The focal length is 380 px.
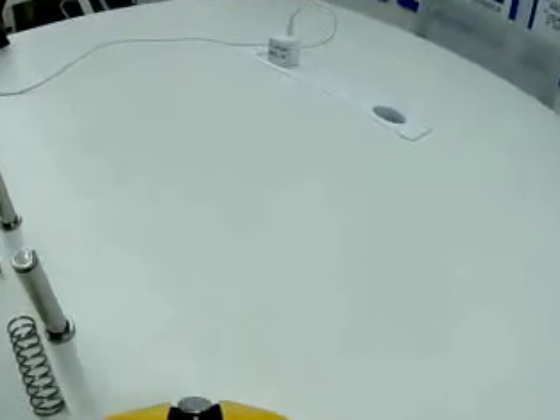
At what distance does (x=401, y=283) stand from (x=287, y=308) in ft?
0.258

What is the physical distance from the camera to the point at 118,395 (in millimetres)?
144

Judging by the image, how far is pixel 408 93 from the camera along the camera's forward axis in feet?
1.619

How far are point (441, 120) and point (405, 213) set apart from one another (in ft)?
0.753

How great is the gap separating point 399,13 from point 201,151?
213.1 centimetres

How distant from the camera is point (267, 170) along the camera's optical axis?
0.294 m

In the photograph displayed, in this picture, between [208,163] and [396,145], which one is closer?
[208,163]

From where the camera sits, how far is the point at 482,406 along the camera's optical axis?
0.168 metres

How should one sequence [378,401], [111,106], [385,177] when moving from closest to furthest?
[378,401], [385,177], [111,106]

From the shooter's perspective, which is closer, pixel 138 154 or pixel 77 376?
pixel 77 376

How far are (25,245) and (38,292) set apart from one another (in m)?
0.085

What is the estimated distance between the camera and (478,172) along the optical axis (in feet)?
1.181

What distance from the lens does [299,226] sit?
25.2 cm

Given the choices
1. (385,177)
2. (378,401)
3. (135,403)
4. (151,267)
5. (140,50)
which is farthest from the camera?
(140,50)

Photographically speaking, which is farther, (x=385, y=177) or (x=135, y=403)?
(x=385, y=177)

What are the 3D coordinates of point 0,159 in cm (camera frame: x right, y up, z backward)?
(-23.8, 4.8, -26.0)

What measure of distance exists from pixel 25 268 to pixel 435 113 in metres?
0.480

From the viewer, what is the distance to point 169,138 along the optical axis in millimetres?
311

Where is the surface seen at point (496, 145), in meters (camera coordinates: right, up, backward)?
(0.285, 0.083, -0.428)

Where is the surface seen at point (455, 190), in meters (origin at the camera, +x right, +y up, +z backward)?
(0.164, 0.019, -0.323)

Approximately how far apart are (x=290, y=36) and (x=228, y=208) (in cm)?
32.1

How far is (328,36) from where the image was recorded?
2.210 feet

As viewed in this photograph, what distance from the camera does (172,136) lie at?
313 mm
